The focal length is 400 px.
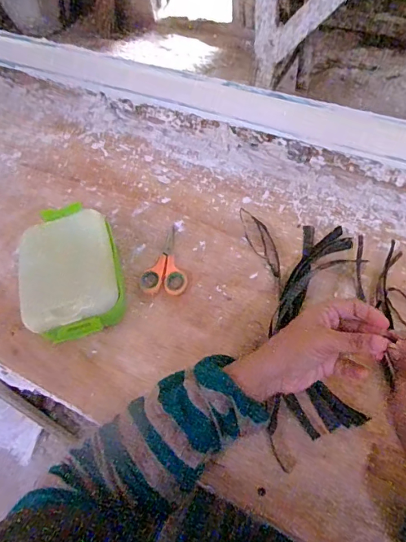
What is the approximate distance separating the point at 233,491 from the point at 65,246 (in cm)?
33.9

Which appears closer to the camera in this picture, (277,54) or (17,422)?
(17,422)

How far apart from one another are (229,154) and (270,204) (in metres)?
0.128

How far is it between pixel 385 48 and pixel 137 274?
85.44 inches

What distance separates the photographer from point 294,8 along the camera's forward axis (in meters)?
1.314

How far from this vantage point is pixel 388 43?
2071 millimetres

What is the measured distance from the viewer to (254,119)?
686mm

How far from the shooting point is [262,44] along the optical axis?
1441mm

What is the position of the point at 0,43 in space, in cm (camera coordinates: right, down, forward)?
(-42.9, -48.2, 85.5)

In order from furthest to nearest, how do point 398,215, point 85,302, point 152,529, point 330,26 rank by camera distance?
point 330,26, point 398,215, point 85,302, point 152,529

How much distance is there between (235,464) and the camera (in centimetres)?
40.7

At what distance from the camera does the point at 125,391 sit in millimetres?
471

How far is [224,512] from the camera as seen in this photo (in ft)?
1.290

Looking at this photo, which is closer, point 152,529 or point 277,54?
point 152,529

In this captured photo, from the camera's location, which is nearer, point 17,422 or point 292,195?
point 292,195

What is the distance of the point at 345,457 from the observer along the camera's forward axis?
1.340 feet

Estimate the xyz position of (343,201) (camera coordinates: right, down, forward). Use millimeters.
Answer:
(209, -104, 603)

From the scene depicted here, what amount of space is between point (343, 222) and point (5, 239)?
0.500 metres

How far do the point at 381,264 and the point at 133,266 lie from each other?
13.15 inches

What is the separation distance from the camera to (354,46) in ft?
6.908

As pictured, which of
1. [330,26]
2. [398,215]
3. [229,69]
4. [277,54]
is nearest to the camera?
[398,215]

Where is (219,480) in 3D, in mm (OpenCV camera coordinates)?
(17, 208, 402)

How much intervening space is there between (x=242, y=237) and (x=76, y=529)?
39.2 cm
